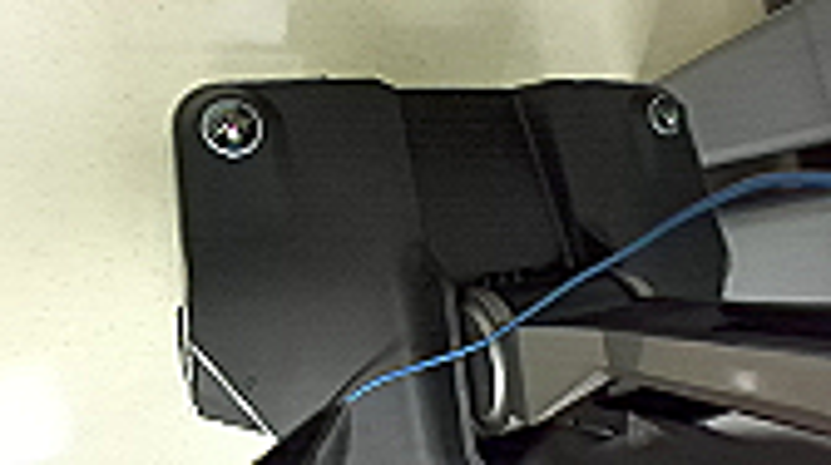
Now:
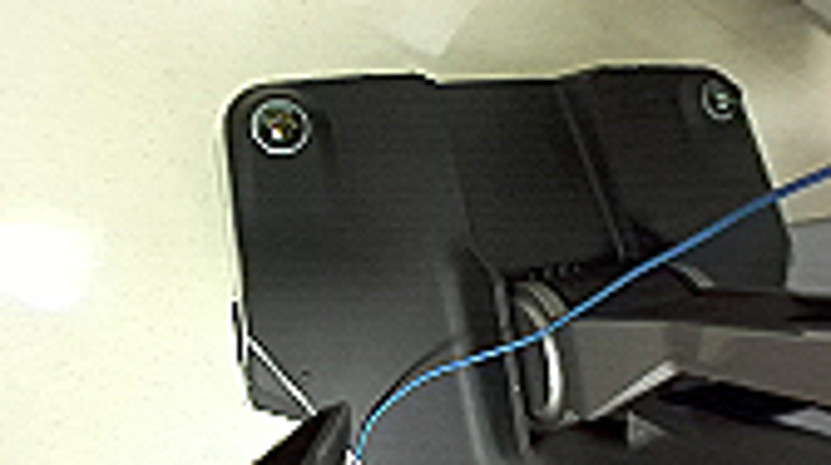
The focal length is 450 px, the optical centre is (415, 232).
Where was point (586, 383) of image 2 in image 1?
[528, 388]
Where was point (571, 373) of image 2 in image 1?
[515, 378]
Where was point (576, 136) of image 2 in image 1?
[530, 145]
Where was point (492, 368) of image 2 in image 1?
[441, 373]
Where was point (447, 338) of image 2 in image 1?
[396, 342]
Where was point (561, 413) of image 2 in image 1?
[506, 417]
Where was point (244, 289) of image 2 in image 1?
[189, 294]
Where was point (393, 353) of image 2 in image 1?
[342, 359]
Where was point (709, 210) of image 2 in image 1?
[653, 220]
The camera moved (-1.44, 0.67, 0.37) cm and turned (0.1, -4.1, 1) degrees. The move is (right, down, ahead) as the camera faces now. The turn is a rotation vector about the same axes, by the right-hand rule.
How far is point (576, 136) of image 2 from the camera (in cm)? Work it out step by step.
In image 1: (530, 145)
Lens distortion: small
Without the rotation = (530, 145) rotated by (-0.1, 4.1, -1) degrees = (563, 142)
Parallax in x = 563 - 576 = -13 px
Pixels from centre = 563 - 415 = 148 px
Depth = (focal length · move right - pixels from centre · move ahead) / parallax = (450 · (-1.44) - 148 · 0.37) / (-13) = (-648 - 54.76) / (-13) = -702.76 / (-13) = 54.1 cm
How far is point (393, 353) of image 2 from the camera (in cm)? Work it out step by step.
In image 1: (342, 359)
Lens distortion: small
Without the rotation = (342, 359) rotated by (-0.1, 4.1, -1) degrees = (377, 360)
Parallax in x = 377 - 393 = -16 px
Pixels from centre = 377 - 415 = -38 px
Depth = (focal length · move right - pixels from centre · move ahead) / parallax = (450 · (-1.44) - (-38) · 0.37) / (-16) = (-648 - (-14.06)) / (-16) = -633.94 / (-16) = 39.6 cm
